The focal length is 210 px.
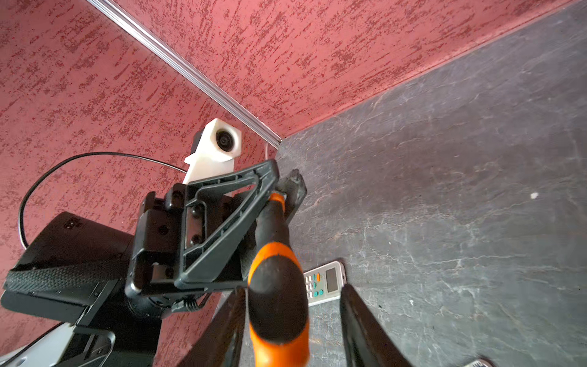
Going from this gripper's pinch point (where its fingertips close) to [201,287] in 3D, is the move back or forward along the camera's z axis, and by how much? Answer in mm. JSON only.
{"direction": "forward", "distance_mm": 38}

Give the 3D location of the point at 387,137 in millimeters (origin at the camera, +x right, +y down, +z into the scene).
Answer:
(208, -82, 440)

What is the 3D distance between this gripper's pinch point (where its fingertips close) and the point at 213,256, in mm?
51

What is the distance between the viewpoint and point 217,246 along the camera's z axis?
11.8cm

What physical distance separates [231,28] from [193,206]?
0.559 m

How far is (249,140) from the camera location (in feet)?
2.755

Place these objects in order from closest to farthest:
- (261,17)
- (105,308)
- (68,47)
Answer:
(105,308) → (261,17) → (68,47)

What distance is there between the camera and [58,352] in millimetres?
184

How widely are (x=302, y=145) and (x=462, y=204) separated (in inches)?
19.10

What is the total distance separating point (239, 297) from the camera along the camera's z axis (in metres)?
0.087

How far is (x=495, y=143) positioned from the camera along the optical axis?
0.287 m

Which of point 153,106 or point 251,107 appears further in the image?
point 251,107

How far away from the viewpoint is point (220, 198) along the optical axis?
0.506 ft

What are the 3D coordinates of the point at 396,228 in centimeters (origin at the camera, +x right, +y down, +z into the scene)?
(17.3, 7.7, 33.4)

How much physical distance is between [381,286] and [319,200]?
232 mm

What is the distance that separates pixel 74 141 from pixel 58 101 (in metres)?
0.099

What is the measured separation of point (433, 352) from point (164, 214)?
0.315m

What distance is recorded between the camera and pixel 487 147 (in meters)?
0.292

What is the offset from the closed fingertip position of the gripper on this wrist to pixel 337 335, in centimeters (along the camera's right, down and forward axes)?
(7.7, 18.1, 23.1)

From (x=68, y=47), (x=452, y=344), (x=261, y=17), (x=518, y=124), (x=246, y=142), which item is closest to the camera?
(x=452, y=344)

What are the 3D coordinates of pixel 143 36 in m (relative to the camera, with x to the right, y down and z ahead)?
(-0.452, -0.410, 0.636)

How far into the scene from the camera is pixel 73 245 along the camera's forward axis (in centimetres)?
15.6

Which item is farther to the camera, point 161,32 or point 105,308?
point 161,32

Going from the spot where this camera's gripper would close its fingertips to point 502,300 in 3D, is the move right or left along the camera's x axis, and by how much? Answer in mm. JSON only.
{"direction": "right", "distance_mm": 224}

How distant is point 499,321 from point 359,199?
241 mm

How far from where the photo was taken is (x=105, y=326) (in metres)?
0.176
